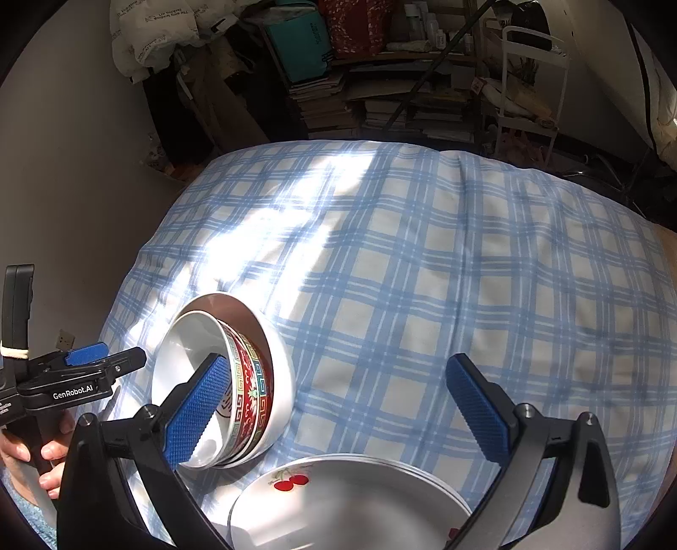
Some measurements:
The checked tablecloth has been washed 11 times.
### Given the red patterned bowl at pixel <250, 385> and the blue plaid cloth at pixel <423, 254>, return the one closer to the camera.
The red patterned bowl

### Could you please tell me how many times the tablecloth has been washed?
11 times

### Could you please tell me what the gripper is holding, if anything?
The gripper's jaws are open and do not appear to be holding anything.

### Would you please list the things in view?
Nested bowls, white cherry-patterned dish, checked cloth, grippers, a hand, white rack, stacked papers

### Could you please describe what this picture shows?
A gripper is held over a table with a blue and white checked cloth, where there are nested bowls and a white dish with a cherry design, with a cluttered area behind.

